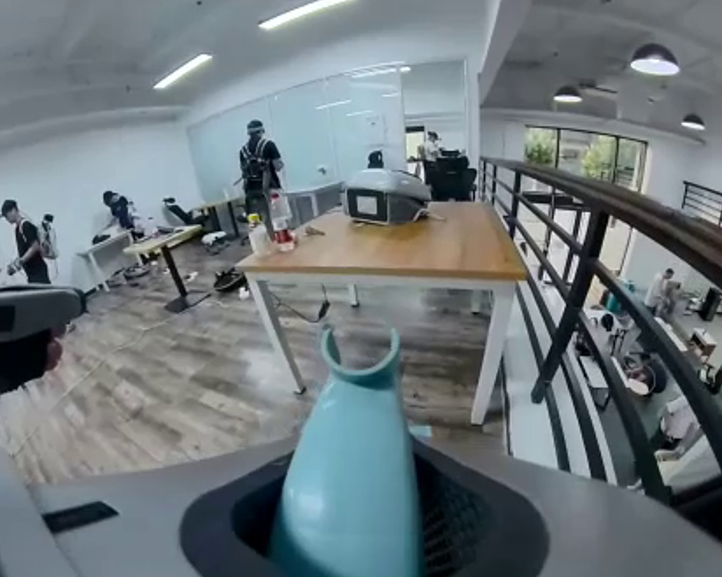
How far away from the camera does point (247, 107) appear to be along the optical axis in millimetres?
4086

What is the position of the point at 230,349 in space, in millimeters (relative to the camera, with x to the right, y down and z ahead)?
(-939, 432, 1781)

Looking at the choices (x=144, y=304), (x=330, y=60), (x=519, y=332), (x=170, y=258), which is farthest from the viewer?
(x=330, y=60)

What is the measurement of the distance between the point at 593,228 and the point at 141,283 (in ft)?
16.289

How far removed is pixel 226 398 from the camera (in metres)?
1.367

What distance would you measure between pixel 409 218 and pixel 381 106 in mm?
3271

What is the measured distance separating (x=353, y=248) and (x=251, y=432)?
3.304ft

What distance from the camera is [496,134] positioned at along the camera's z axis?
5.331m

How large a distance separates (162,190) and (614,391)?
21.334ft

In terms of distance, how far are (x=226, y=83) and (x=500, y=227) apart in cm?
548.7

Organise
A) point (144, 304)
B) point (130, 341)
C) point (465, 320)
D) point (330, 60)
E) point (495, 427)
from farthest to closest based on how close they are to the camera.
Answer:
point (330, 60) → point (144, 304) → point (130, 341) → point (465, 320) → point (495, 427)

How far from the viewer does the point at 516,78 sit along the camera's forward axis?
432.8 centimetres

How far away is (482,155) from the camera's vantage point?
5699 millimetres

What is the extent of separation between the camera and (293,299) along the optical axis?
2.338 meters

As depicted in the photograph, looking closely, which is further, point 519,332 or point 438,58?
point 438,58

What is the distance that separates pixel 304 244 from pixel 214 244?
4.046m

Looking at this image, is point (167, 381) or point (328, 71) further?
point (328, 71)

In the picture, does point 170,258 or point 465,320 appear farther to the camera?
point 170,258

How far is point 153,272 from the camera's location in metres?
3.833

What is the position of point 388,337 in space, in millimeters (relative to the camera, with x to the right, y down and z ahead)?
(175, 318, 1695)

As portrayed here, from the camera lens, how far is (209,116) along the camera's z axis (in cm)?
438.2

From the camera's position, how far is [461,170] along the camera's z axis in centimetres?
251.7

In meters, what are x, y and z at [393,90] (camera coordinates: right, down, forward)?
(0.433, -2.839, 3.319)
